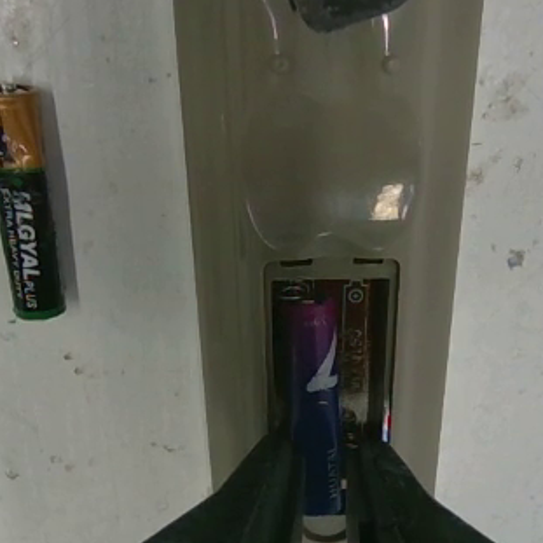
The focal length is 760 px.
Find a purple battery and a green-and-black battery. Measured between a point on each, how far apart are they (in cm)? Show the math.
Purple battery: at (308, 315), depth ≈ 13.5 cm
Green-and-black battery: at (6, 100), depth ≈ 12.6 cm
Difference in the image plane ≈ 6.2 cm
Depth difference = 13.5 - 12.6 = 0.9 cm
Straight-line distance = √(difference in the image plane² + depth difference²) = √(6.2² + 0.9²) = 6.3 cm
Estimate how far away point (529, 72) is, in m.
0.14
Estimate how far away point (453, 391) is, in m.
0.17
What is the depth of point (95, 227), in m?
0.15
